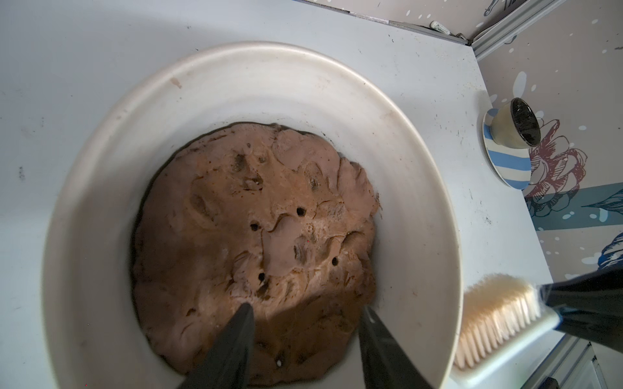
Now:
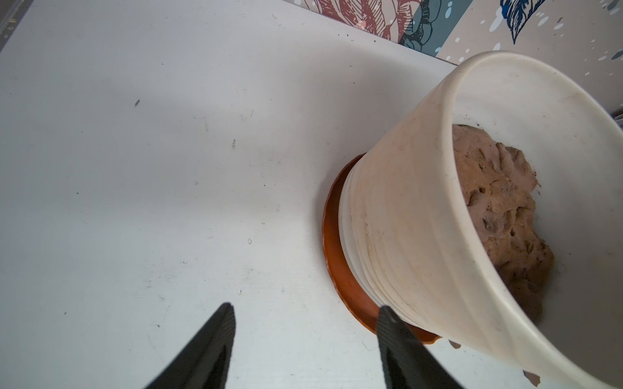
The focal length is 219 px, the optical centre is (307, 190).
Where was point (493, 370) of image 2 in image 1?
hidden
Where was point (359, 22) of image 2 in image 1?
out of view
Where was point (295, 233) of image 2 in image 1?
hidden
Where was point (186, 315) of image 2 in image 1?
out of view
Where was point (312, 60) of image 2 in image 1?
[128, 27]
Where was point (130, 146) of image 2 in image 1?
out of view
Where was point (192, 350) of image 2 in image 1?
on the gripper
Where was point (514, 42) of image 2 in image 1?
out of view
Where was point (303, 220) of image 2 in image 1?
hidden
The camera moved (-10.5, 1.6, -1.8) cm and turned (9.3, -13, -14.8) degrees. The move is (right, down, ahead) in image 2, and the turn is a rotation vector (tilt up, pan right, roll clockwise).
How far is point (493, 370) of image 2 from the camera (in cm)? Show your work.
In image 1: hidden, so can't triangulate
Depth ≈ 27.6 cm
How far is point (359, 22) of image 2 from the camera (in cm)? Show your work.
In image 1: out of view, so can't triangulate
Depth ≈ 40.9 cm
